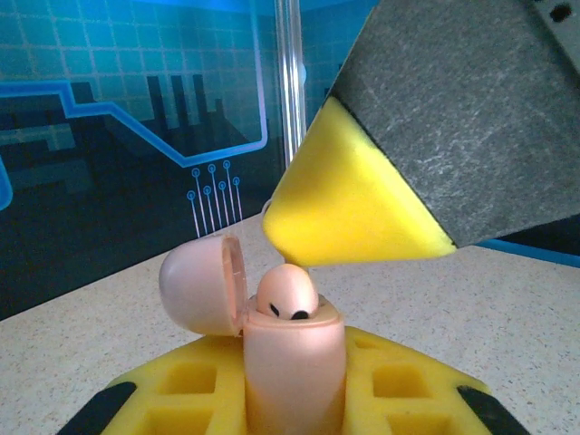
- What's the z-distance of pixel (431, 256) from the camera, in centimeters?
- approx. 6.2 centimeters
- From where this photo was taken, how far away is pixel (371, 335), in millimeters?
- approx. 78 millimeters
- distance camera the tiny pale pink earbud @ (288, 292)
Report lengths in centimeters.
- approx. 6.7 centimeters
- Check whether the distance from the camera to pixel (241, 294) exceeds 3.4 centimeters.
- yes
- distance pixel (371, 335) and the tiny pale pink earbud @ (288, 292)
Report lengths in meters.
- approx. 0.024 meters
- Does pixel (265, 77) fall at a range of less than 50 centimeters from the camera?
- no
